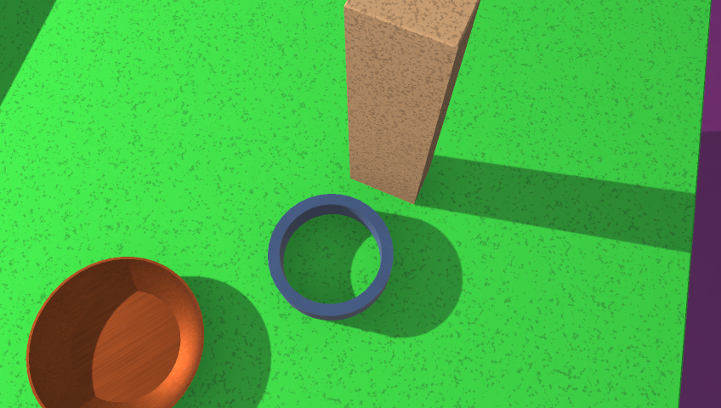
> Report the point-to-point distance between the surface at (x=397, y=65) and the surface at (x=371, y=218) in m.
Around 0.166 metres.
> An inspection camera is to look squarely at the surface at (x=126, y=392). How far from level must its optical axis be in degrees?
Around 90°.
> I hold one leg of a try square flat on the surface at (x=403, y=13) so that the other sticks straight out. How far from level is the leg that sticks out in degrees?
Around 90°.
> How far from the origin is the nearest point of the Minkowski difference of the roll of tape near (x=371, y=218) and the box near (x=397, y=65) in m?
Around 0.022 metres.
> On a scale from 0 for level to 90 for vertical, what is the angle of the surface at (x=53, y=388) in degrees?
Around 42°.
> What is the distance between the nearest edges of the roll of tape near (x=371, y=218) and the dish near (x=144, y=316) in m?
Around 0.056 metres.
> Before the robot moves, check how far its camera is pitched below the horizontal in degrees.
Around 71°.
